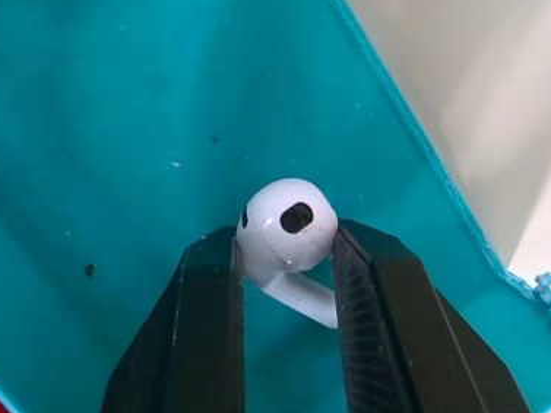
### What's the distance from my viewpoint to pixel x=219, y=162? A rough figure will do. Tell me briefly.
By my estimate, pixel x=219, y=162 is 11 centimeters from the camera.

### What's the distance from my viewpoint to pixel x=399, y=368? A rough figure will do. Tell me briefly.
By my estimate, pixel x=399, y=368 is 6 centimeters from the camera.

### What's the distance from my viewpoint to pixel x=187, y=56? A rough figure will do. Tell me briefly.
By my estimate, pixel x=187, y=56 is 10 centimeters from the camera.

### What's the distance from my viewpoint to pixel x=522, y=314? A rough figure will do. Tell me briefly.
By my estimate, pixel x=522, y=314 is 12 centimeters from the camera.

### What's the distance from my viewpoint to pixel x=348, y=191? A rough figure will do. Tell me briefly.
By my estimate, pixel x=348, y=191 is 11 centimeters from the camera.

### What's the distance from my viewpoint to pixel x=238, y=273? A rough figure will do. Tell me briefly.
By my estimate, pixel x=238, y=273 is 8 centimeters from the camera.

